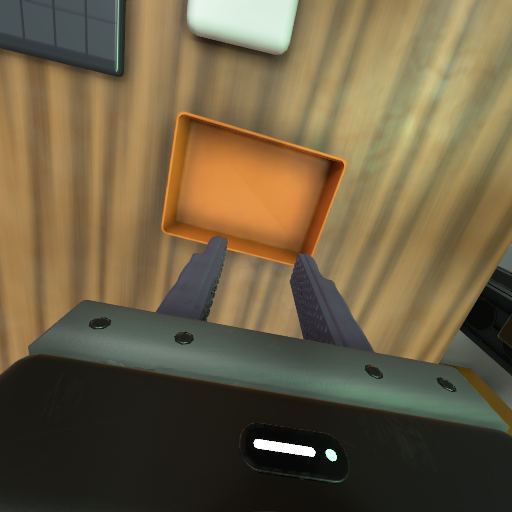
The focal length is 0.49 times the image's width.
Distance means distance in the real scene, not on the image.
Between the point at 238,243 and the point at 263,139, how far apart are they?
124mm

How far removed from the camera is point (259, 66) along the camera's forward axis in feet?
0.937

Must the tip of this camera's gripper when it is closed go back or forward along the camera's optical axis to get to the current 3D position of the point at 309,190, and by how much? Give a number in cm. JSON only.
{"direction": "forward", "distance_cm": 14.5}

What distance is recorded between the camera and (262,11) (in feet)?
0.815

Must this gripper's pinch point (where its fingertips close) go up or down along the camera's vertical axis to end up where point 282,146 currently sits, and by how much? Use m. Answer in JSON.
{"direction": "up", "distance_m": 0.132}

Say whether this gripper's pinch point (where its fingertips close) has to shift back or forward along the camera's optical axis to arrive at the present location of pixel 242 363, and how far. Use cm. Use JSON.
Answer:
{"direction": "back", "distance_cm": 12.3}

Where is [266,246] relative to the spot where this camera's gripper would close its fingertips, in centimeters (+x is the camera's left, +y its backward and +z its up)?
(-1.1, -16.5, 1.6)

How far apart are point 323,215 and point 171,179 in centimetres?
17.4

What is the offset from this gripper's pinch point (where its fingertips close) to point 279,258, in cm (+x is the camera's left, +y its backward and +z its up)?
(-2.6, -13.6, 0.1)

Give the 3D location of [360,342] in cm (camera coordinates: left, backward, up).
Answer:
(-3.9, -9.9, -3.3)

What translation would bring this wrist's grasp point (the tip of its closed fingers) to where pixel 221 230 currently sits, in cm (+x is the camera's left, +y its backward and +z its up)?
(4.9, -16.5, 3.8)

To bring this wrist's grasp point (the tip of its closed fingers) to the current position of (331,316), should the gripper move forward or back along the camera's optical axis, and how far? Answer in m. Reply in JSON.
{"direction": "back", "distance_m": 0.073}

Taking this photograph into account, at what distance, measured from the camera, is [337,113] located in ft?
0.990

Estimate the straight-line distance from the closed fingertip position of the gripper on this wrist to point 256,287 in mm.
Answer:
204

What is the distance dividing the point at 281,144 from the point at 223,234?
132 mm

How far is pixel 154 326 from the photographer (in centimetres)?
6.8

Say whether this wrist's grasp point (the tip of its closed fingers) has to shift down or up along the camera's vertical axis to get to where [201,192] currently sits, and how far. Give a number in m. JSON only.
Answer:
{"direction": "up", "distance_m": 0.084}

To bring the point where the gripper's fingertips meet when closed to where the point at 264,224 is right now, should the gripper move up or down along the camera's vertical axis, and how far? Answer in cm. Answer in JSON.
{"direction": "up", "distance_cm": 4.5}

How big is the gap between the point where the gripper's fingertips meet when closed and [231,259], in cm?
18.7

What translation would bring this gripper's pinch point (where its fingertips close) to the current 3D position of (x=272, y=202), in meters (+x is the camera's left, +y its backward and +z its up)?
(-0.018, -0.151, 0.072)
